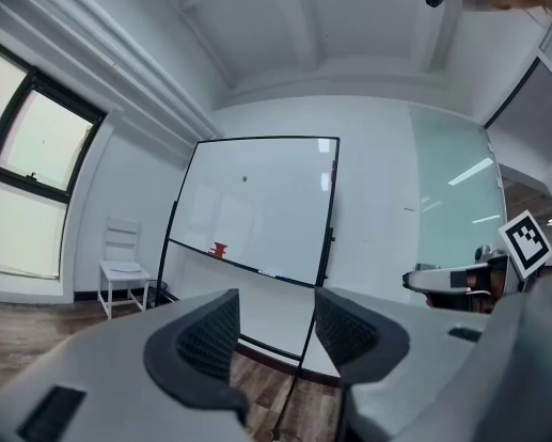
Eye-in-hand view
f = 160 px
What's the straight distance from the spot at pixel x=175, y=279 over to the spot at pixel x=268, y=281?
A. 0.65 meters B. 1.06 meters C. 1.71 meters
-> B
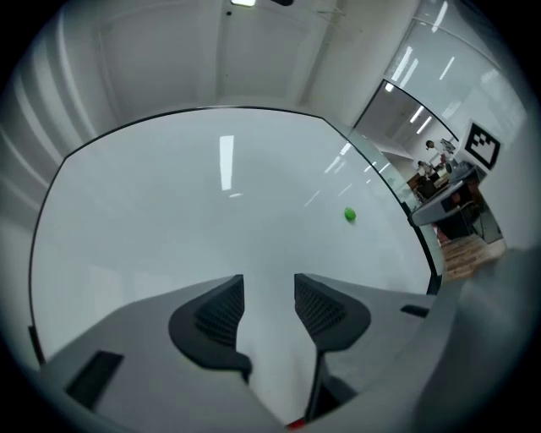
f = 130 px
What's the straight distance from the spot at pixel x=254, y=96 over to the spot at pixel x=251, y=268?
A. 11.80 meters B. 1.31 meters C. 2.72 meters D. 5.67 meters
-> C
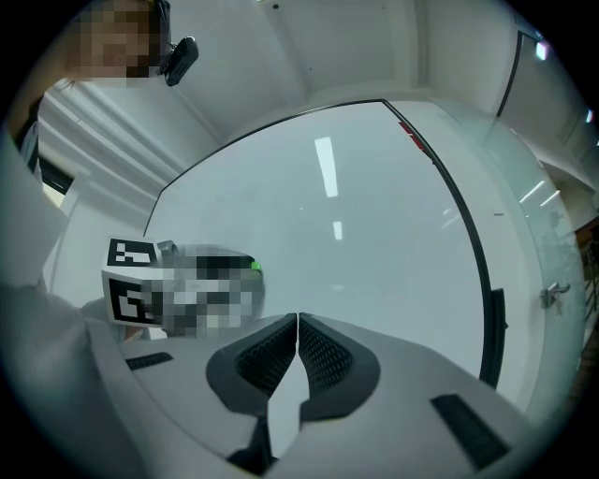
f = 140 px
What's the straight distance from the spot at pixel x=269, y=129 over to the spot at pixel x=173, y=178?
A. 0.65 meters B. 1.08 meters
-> B
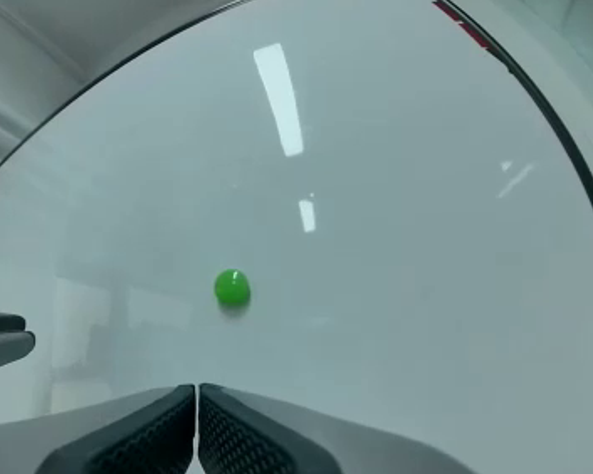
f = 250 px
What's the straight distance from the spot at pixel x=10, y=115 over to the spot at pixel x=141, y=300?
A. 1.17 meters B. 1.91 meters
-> A
